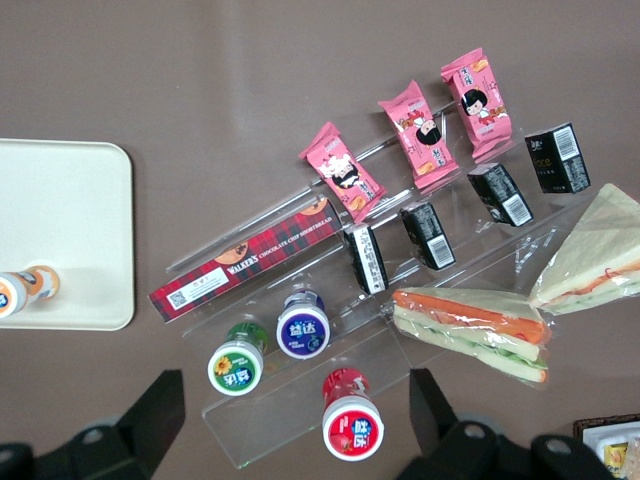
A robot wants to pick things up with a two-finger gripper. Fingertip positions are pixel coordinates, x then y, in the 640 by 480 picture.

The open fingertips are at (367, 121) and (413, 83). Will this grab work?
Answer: No

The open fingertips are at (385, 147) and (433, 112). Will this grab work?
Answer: Yes

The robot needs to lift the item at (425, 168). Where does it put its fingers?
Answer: [[389, 156], [440, 127]]

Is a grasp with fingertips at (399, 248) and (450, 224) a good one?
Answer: Yes

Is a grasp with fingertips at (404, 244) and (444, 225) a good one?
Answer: Yes

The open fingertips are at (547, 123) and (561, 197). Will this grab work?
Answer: Yes

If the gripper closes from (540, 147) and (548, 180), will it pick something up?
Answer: No

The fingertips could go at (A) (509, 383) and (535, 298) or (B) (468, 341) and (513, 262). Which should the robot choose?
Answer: A

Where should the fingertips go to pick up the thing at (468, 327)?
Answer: [[501, 384], [528, 294]]

